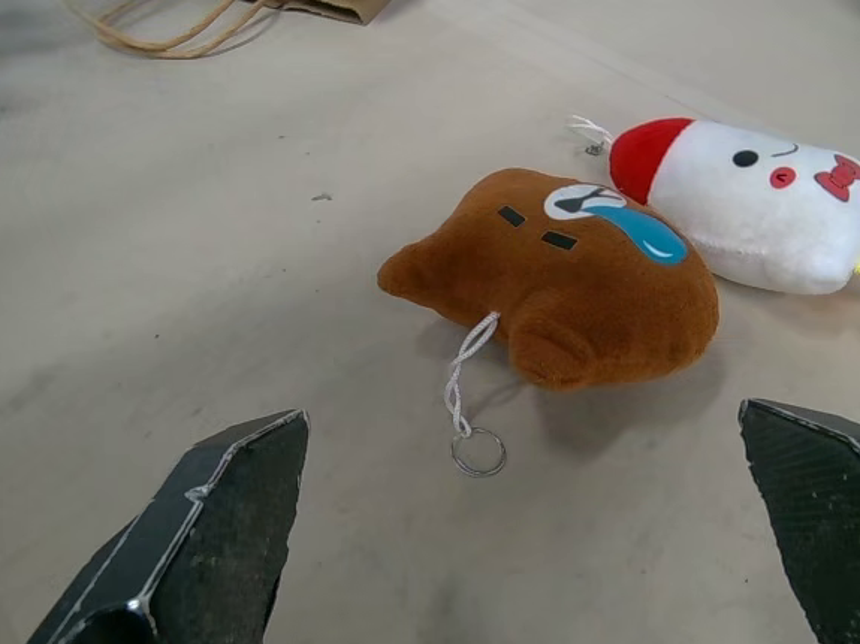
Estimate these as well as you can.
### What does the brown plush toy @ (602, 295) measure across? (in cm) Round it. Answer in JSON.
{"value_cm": 9}

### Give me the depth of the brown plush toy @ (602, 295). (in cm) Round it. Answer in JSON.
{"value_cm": 17}

